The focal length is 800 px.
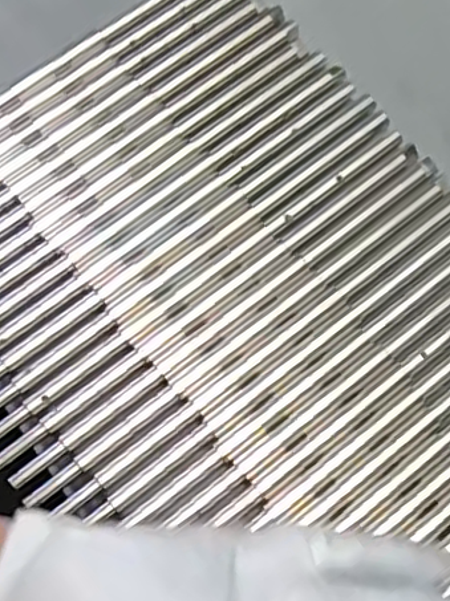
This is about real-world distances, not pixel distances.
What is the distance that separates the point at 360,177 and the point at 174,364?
11.2 cm

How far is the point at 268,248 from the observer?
1.080 feet

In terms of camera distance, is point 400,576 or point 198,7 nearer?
point 400,576

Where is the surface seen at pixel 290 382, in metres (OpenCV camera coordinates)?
(0.025, 0.032, 0.306)

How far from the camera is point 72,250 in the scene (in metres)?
0.330

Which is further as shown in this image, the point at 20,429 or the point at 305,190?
the point at 305,190

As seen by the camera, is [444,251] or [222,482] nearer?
[222,482]

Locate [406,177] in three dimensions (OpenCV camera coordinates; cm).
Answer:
(7.6, -5.0, 34.3)

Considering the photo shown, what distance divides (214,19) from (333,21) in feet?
0.175

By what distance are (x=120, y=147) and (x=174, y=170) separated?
1.00 inches

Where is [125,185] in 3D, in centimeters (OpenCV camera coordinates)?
(-4.1, -4.7, 34.3)

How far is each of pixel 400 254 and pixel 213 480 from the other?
119 mm

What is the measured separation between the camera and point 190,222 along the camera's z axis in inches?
13.22

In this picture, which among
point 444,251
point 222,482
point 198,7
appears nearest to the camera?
point 222,482

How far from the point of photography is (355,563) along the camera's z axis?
245mm

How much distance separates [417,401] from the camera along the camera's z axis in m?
0.302

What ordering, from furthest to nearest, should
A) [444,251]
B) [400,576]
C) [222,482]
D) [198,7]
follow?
[198,7] → [444,251] → [222,482] → [400,576]

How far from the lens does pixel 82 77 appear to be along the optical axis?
1.190 feet

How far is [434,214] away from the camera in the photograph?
336mm

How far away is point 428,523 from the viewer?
11.12 inches

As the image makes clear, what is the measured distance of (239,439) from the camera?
0.297m

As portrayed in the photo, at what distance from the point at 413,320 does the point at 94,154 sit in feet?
0.489
